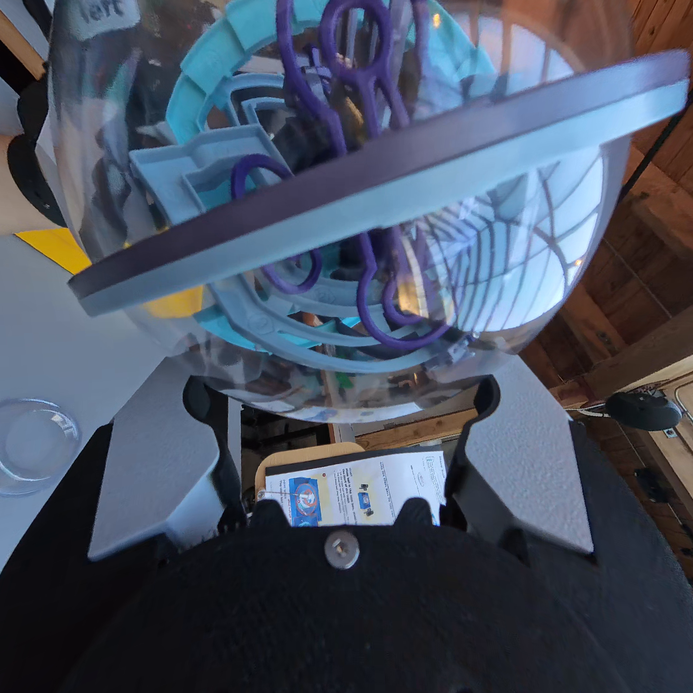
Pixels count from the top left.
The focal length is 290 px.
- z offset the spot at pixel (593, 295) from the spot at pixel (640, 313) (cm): 46.4
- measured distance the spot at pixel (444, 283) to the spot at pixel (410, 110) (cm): 3.3
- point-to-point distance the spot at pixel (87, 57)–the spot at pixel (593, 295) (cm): 399.6
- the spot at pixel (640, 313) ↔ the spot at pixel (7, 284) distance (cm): 374.6
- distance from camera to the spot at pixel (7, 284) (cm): 36.5
